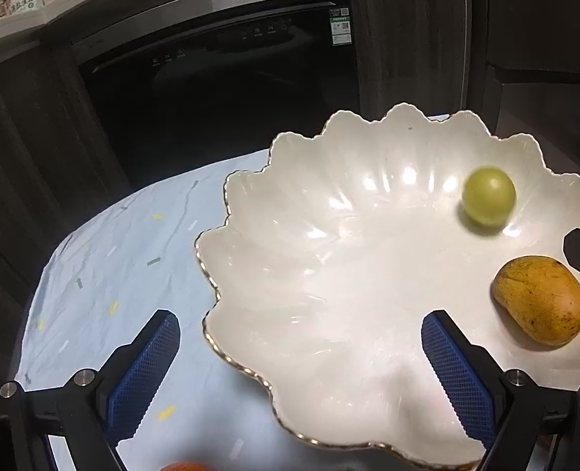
Input: is the green apple located at (489, 197) more distant from the lens than the dark oven located at (223, 74)
Output: no
Input: Report the depth value at the yellow mango located at (541, 300). [centimetres]
Output: around 13.5 cm
Input: In this picture, how far from the camera is the surface at (547, 148) in centimetres?
Output: around 73.7 cm
